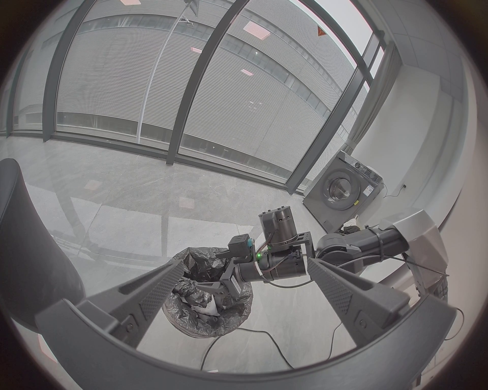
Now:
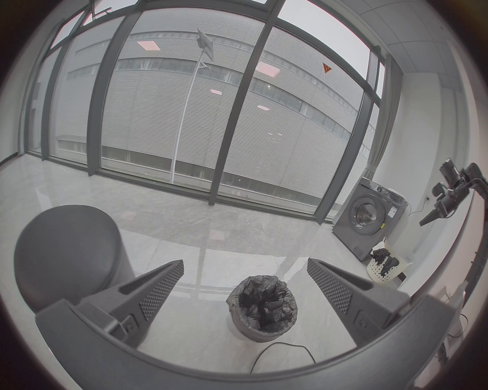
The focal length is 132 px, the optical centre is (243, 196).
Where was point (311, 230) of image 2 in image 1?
[281, 199]
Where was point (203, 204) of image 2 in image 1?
[160, 164]
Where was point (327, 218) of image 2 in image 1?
[298, 189]
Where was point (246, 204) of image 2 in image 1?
[211, 166]
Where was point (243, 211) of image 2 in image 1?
[207, 173]
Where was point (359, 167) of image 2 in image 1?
[338, 141]
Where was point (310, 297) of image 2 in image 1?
hidden
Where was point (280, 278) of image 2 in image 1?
hidden
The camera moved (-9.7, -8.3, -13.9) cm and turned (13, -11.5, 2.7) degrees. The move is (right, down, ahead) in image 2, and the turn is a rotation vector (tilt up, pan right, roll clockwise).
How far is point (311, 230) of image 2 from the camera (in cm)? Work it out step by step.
Same point in image 1: (281, 199)
Lens distortion: too large to triangulate
Depth by eye ≈ 144.7 cm
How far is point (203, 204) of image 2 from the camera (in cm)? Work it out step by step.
Same point in image 1: (160, 164)
Lens distortion: too large to triangulate
Depth by eye ≈ 127.5 cm
